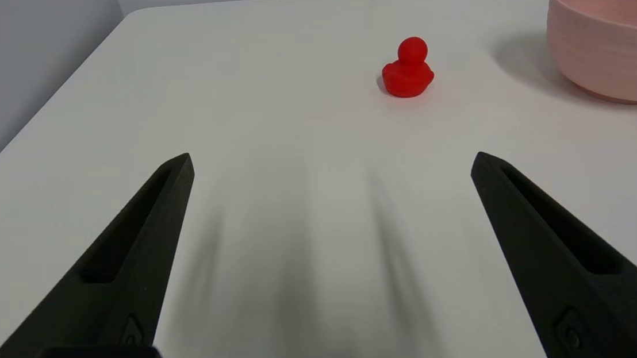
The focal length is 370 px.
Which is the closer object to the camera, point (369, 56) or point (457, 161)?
point (457, 161)

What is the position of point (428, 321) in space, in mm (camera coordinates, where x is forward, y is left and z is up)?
(181, -53, -70)

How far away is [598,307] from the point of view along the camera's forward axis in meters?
0.07

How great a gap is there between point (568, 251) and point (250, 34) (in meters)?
0.46

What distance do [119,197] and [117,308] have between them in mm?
215

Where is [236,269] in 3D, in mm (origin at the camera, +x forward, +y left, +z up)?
(208, 47, -51)

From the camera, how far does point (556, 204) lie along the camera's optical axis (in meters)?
0.09

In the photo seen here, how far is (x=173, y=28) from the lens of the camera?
495 mm

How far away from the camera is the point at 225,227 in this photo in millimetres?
231

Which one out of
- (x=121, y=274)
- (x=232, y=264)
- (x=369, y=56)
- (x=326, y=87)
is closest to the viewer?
(x=121, y=274)

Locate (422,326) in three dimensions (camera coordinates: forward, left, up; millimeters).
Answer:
(179, -50, -71)

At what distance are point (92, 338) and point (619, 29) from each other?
13.21 inches

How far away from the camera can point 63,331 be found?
62mm

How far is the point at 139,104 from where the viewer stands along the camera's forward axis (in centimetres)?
34.9

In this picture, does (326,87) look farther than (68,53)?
No

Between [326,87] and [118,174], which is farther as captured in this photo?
[326,87]

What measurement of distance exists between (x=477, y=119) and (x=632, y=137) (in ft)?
0.36

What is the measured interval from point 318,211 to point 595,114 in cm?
24.4

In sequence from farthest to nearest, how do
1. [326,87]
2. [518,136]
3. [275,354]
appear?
[326,87]
[518,136]
[275,354]

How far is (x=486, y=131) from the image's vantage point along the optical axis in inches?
11.54

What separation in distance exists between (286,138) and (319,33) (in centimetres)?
21.6

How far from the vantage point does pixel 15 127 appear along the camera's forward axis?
33.2 centimetres

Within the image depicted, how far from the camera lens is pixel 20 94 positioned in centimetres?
34.2
